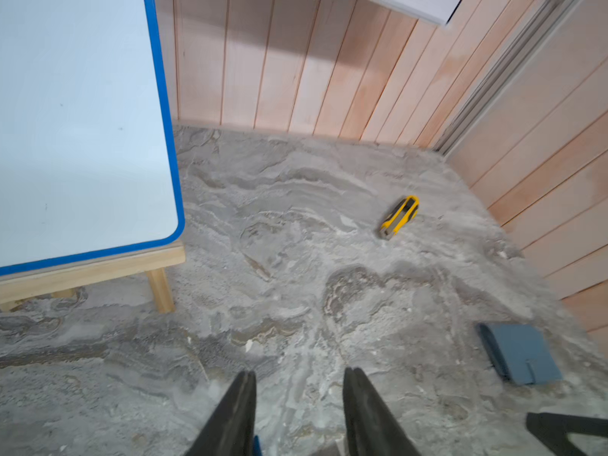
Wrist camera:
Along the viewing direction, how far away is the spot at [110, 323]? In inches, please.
Maybe 9.6 in.
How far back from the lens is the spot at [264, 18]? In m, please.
0.407 m, roughly.
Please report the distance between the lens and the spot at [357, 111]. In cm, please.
57.6 cm.
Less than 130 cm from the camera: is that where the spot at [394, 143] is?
Yes.
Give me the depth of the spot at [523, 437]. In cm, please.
32.1 cm or so.
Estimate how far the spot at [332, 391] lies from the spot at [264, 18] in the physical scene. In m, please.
Estimated: 0.503 m.
